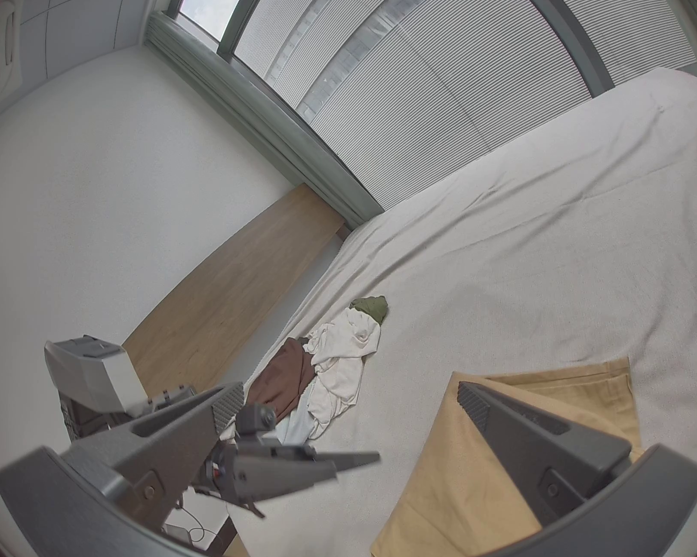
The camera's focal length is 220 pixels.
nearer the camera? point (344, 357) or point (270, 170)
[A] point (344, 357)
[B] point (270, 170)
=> [A] point (344, 357)
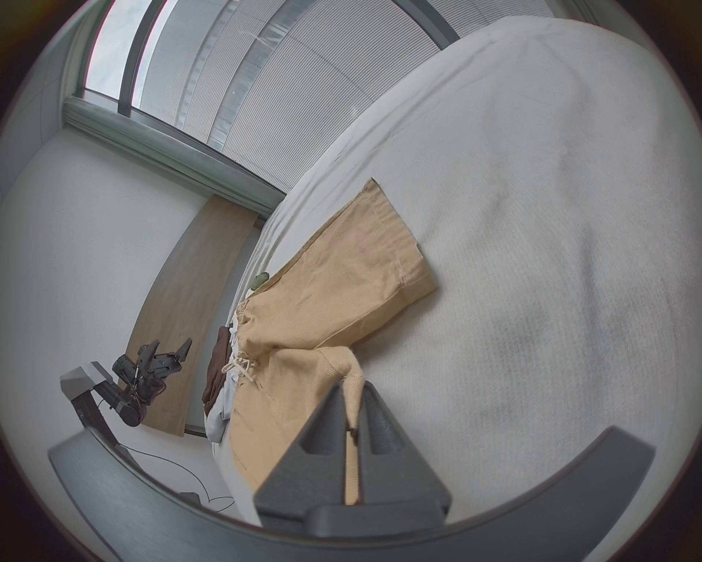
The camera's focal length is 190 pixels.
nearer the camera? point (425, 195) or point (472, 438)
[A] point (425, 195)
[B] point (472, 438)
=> [B] point (472, 438)
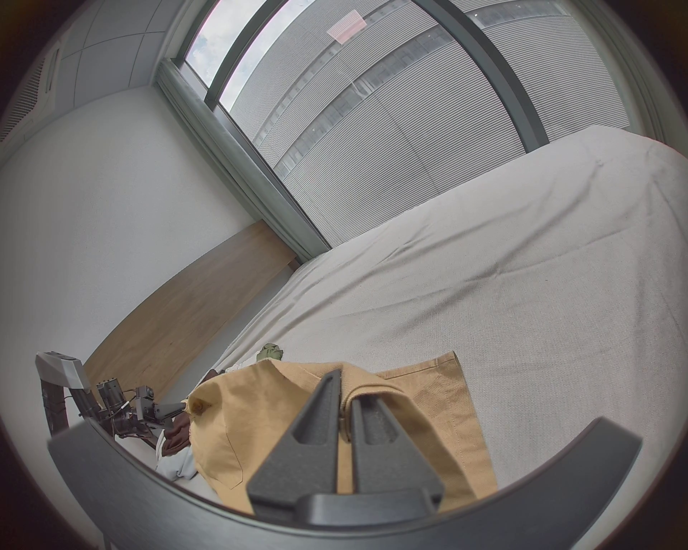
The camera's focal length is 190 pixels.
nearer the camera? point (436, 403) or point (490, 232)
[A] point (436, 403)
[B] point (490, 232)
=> [A] point (436, 403)
